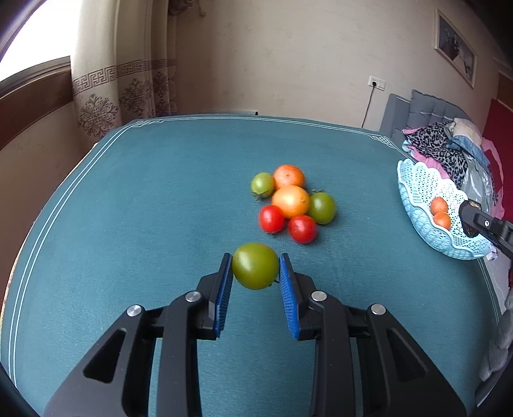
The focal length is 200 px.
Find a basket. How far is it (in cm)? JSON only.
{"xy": [416, 186], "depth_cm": 26.8}
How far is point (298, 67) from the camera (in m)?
1.103
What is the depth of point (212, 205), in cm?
22.0
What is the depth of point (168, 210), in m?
0.206
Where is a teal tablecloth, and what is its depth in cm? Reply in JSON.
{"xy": [128, 224], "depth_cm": 18.5}
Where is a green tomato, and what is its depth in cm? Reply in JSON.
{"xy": [255, 265], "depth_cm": 10.9}
